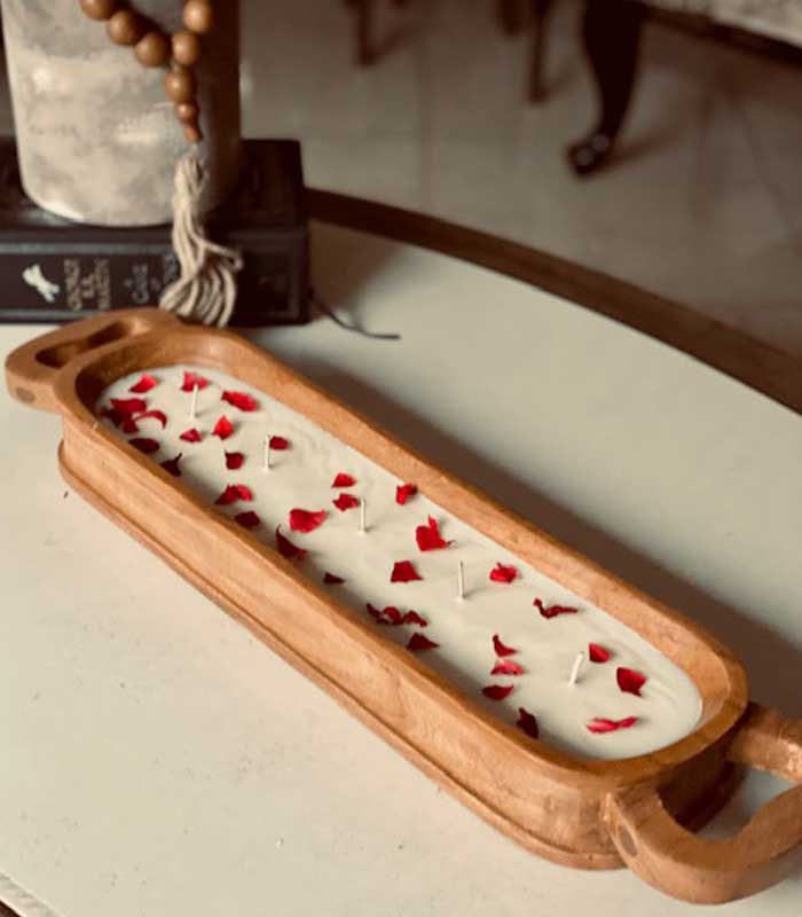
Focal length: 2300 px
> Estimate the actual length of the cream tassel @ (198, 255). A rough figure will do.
roughly 9 centimetres
